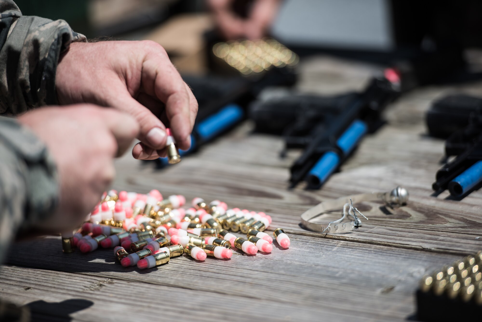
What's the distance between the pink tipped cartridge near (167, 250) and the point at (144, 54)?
around 12.9 cm

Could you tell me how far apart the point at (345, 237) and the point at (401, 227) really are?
around 3.9 cm

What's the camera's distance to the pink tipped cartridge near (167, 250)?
around 46.3 cm

